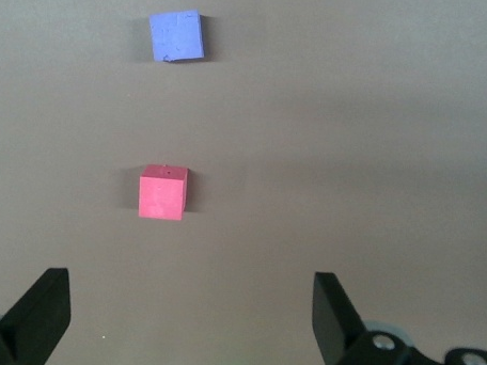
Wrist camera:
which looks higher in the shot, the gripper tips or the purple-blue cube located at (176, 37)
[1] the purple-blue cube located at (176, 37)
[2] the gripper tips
1
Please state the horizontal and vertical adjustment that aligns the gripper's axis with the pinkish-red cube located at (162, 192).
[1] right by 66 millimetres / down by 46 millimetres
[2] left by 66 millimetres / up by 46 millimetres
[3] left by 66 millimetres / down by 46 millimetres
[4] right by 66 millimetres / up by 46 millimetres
3
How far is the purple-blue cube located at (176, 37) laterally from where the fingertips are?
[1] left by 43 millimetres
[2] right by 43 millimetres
1
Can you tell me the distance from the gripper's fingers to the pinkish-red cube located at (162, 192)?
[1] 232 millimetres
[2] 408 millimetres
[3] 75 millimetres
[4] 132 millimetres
2
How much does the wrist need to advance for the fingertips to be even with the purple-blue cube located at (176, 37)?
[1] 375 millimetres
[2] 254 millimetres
1
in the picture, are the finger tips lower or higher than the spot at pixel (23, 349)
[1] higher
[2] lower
1
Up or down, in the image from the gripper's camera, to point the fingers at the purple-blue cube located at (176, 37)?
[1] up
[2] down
1
